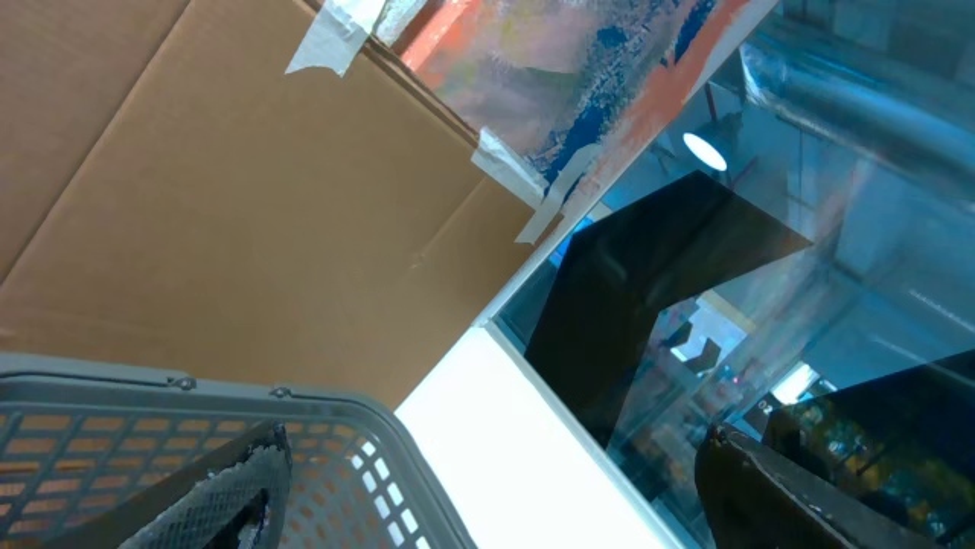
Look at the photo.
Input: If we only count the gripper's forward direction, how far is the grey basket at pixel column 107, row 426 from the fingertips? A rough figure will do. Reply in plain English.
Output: The fingertips would draw level with the grey basket at pixel column 107, row 426 after a forward move of 9 in.
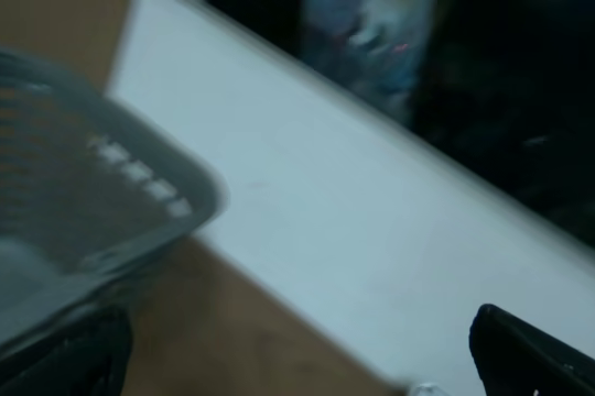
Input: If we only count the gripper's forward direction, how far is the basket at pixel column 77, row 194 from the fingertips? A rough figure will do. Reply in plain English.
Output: The fingertips would draw level with the basket at pixel column 77, row 194 after a forward move of 12 in.
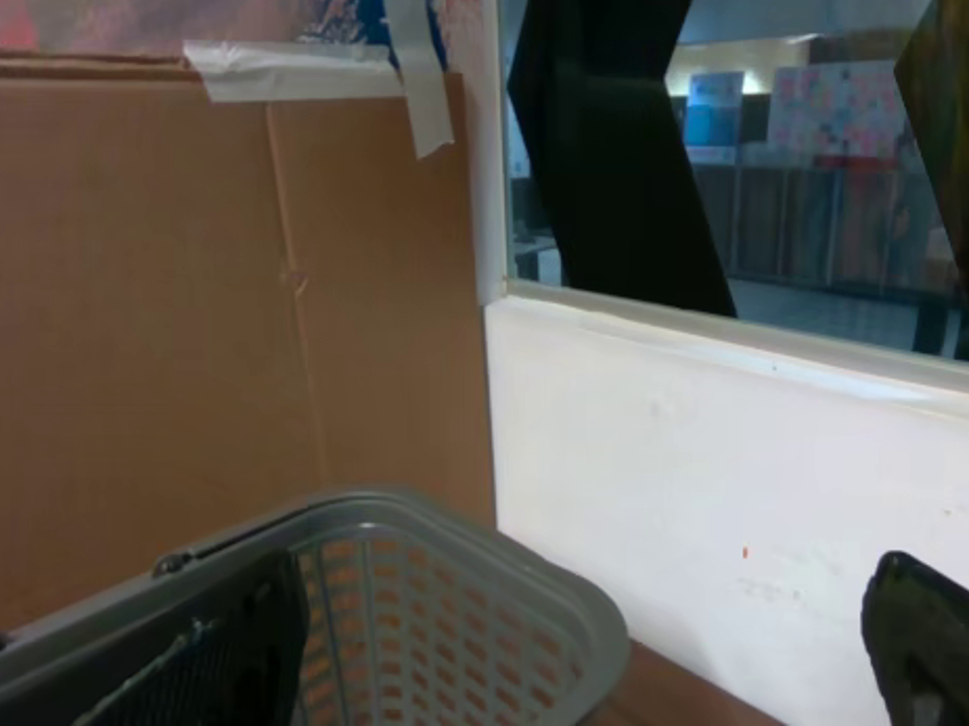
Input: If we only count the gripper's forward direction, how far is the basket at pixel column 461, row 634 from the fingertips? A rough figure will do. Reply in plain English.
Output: The fingertips would draw level with the basket at pixel column 461, row 634 after a forward move of 11 in.
